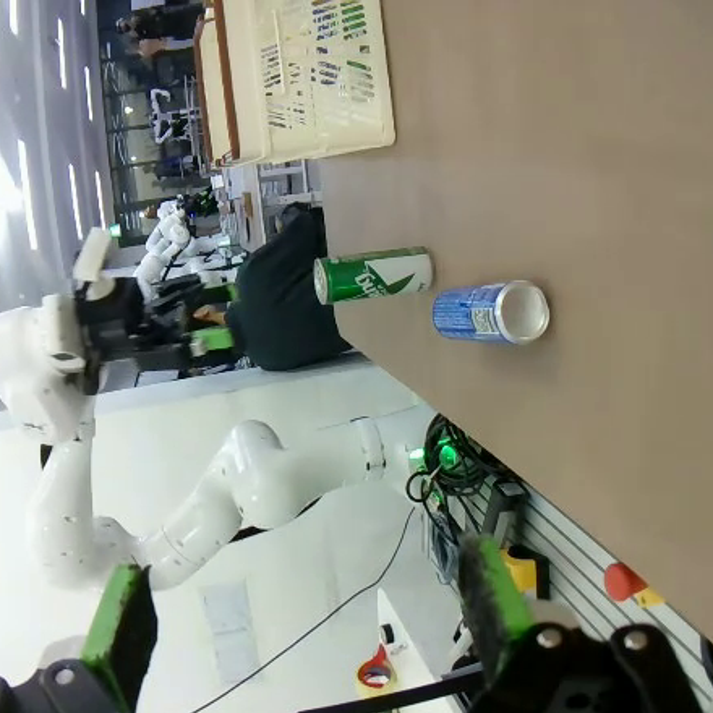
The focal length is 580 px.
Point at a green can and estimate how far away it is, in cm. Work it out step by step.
Location: (375, 277)
Edge pixels: (314, 283), (433, 269)
Size in pixels = sqrt((433 - 314)^2 + (283 - 269)^2) = 120 px
True size: about 14.0 cm
Distance = focal length * true size / size in pixels = 580 * 14.0 / 120 = 67.7 cm
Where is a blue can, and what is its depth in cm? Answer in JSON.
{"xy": [493, 311], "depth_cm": 45.2}
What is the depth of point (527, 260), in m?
0.471
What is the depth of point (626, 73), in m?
0.297
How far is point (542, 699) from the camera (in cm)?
8.4
